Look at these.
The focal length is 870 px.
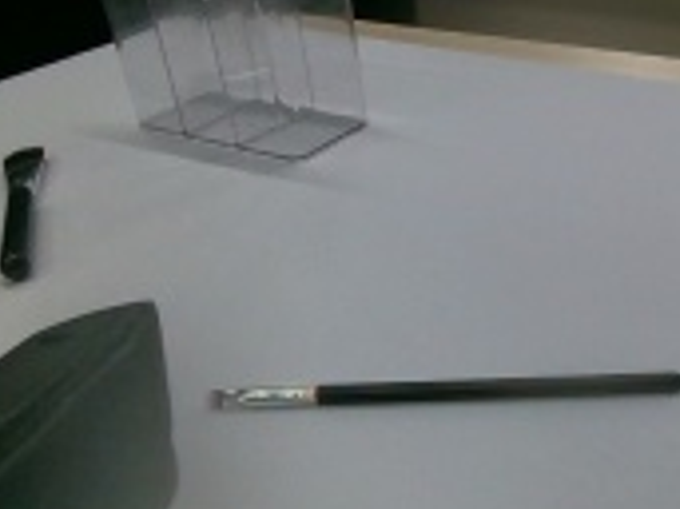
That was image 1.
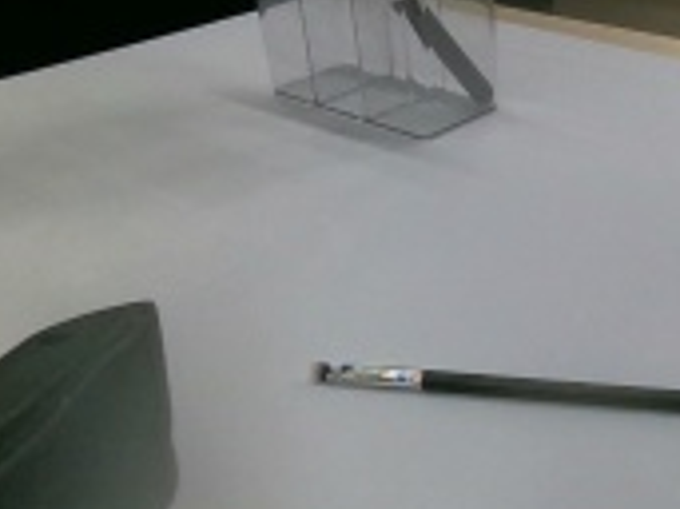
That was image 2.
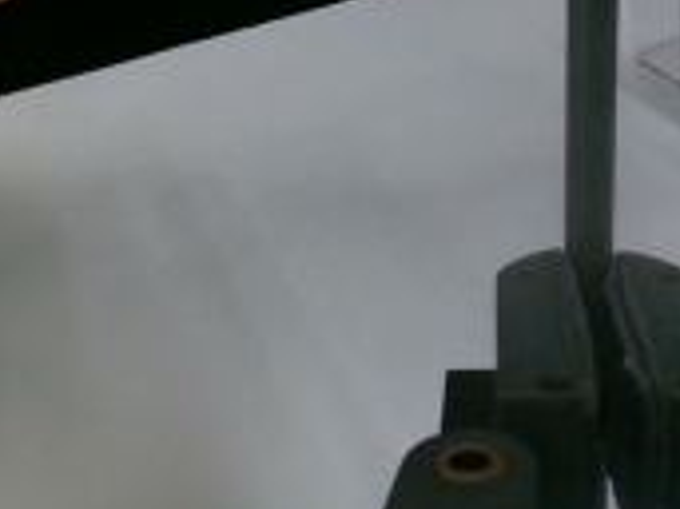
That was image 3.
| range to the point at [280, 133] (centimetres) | 40.5 |
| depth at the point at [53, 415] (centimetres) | 28.8 |
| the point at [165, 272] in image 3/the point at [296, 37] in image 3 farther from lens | point at [296, 37] in image 3 |
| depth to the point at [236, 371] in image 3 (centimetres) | 28.2 |
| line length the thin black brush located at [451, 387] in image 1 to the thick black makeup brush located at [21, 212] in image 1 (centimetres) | 23.8 |
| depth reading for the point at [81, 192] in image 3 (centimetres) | 40.4 |
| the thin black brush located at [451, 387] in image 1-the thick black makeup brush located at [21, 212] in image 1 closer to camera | thin black brush |
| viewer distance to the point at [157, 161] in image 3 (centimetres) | 41.0 |
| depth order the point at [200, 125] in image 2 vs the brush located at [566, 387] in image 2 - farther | point at [200, 125] in image 2 |
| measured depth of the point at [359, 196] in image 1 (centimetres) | 40.1 |
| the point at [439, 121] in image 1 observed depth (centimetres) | 46.5 |
